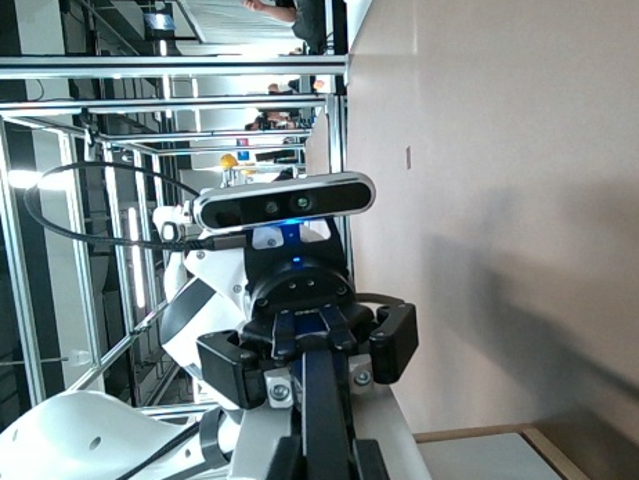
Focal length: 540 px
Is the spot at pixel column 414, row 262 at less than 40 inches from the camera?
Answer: yes
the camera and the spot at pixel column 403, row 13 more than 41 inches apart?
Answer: no
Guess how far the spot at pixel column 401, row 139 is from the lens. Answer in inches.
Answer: approximately 30.2 inches
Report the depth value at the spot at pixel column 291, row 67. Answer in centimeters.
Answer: approximately 134.3 centimeters
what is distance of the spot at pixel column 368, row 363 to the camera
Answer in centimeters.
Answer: approximately 23.4 centimeters
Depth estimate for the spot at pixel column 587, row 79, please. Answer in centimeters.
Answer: approximately 28.0 centimeters
